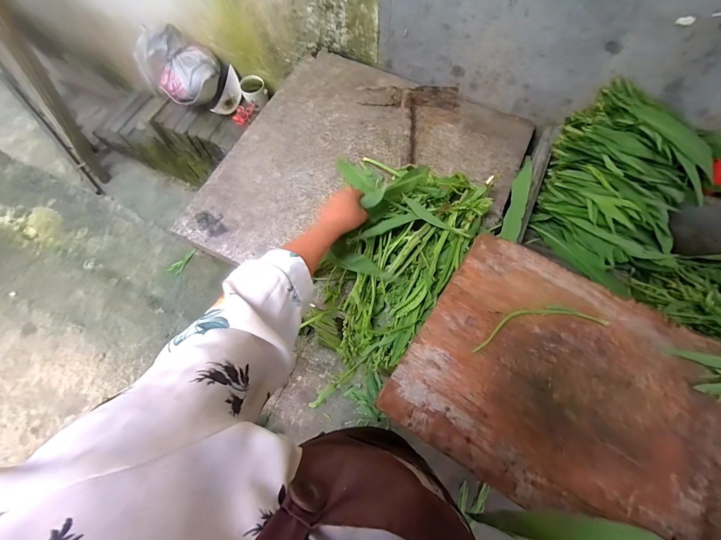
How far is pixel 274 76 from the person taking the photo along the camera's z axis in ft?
3.453

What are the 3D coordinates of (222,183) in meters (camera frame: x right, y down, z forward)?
(-0.302, -0.189, 0.704)

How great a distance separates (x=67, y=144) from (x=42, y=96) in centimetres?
26.4

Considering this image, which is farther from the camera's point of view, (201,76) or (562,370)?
(201,76)

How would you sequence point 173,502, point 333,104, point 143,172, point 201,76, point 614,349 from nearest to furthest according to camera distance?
point 173,502 < point 614,349 < point 333,104 < point 201,76 < point 143,172

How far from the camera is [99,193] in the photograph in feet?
5.366

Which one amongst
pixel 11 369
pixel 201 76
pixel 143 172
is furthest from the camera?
pixel 143 172

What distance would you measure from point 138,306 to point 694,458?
1.742m

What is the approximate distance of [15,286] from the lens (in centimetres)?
141.1

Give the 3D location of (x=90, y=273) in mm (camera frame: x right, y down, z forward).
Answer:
(-1240, 17, 1480)

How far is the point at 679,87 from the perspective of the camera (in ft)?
1.915

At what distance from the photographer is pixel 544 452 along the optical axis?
1.540 feet

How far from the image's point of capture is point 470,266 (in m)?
0.586

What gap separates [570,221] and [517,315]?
0.880 feet

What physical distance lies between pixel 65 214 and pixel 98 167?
0.950 feet

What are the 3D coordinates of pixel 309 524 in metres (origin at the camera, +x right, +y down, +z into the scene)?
(-0.029, 0.147, 0.185)

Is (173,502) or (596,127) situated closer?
(173,502)

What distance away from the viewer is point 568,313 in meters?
0.544

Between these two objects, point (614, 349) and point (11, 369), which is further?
point (11, 369)

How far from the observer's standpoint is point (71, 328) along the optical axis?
4.519 feet

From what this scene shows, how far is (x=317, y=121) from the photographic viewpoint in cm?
76.4

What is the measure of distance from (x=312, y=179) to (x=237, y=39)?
0.624m

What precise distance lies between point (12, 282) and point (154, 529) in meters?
1.918
